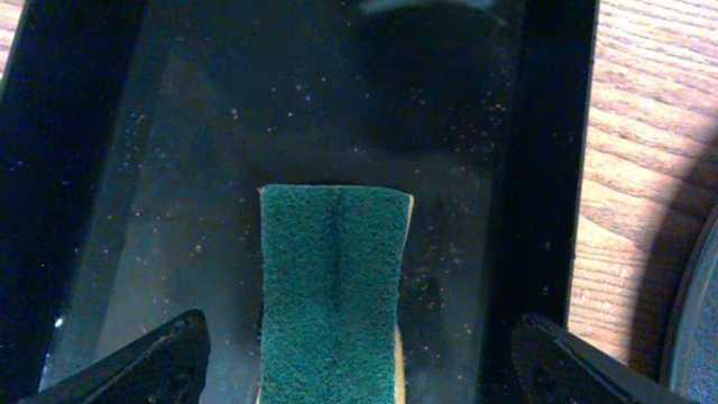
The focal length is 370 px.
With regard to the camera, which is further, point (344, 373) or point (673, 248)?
point (673, 248)

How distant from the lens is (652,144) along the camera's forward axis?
6.40 inches

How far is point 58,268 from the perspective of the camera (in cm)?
13.9

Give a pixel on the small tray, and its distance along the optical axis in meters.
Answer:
(552,158), 0.131 meters

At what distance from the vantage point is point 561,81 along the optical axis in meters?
0.136

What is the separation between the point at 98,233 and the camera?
14.7 centimetres

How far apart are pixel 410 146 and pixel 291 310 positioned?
0.083 metres

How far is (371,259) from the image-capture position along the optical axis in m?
0.141

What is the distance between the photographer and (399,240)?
0.144 m

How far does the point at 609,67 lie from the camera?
0.166 meters

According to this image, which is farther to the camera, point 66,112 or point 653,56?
point 653,56

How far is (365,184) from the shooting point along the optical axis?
0.504ft

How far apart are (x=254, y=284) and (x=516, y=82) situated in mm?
143

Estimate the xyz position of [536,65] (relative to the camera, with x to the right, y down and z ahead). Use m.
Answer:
(0.076, -0.059, 0.156)

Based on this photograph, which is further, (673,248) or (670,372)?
(673,248)

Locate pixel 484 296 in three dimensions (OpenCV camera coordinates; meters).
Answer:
(0.051, 0.039, 0.150)

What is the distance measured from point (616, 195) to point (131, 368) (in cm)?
18.3

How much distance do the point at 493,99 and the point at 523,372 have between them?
11.4cm
